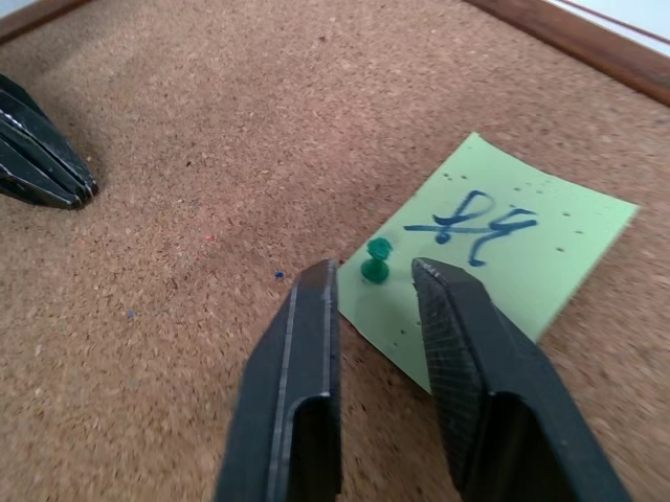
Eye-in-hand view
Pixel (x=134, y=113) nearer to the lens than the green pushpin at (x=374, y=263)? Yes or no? no
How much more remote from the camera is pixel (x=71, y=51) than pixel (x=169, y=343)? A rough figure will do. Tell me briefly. 8cm farther.
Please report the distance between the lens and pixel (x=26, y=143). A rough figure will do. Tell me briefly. Roughly 13cm.
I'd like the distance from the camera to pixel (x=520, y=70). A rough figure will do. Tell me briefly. Estimated at 15cm.
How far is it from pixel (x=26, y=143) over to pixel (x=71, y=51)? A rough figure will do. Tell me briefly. They're about 8cm apart.
